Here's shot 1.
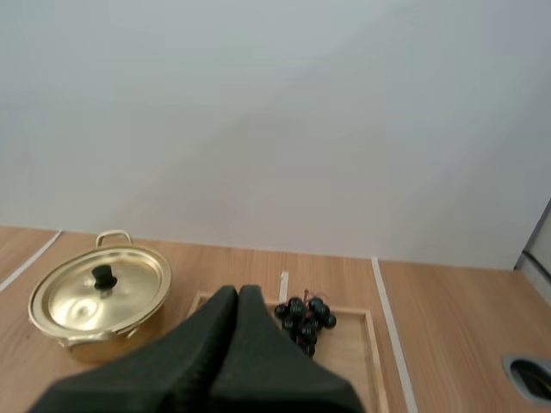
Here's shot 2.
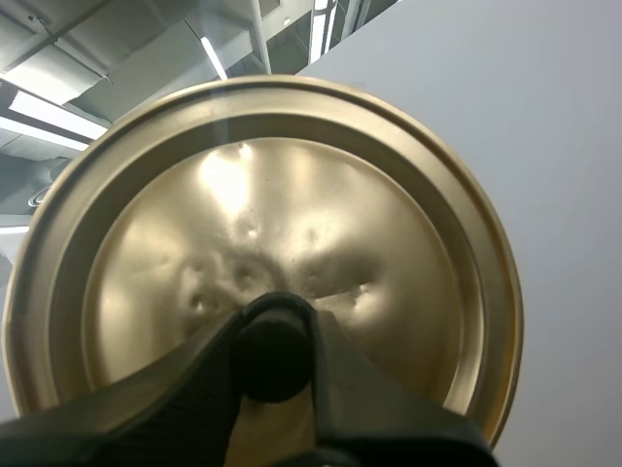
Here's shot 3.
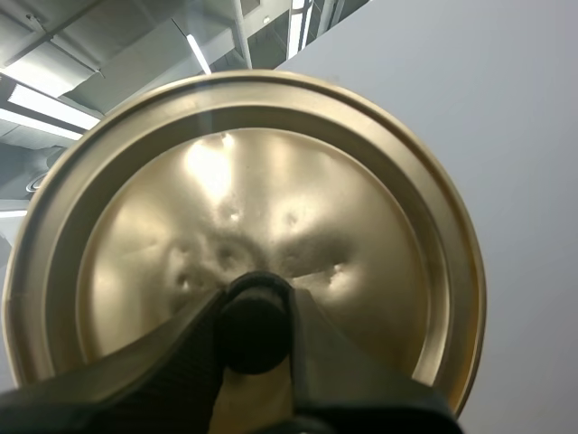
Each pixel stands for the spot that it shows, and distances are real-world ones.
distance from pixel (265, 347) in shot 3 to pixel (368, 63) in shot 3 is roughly 37.6 centimetres
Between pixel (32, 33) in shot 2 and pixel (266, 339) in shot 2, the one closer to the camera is pixel (266, 339) in shot 2.
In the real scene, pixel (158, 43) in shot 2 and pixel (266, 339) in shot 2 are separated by 298.6 centimetres, point to point.
